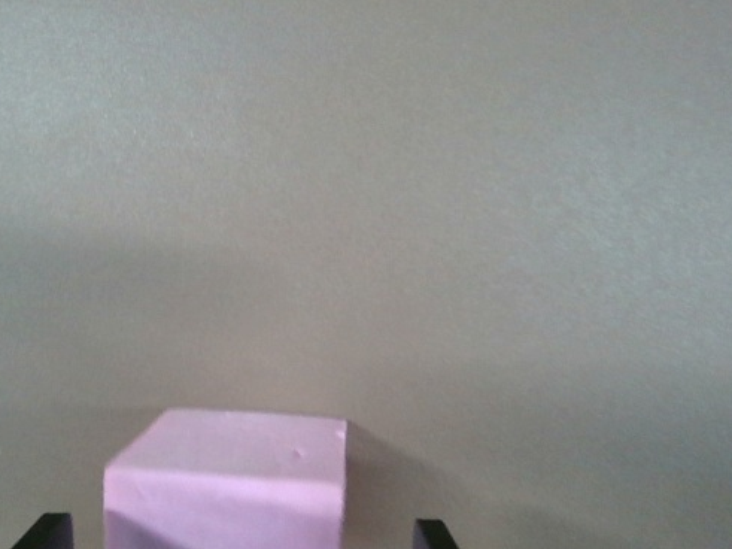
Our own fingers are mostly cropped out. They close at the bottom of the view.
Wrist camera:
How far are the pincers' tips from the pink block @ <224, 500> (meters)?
0.028
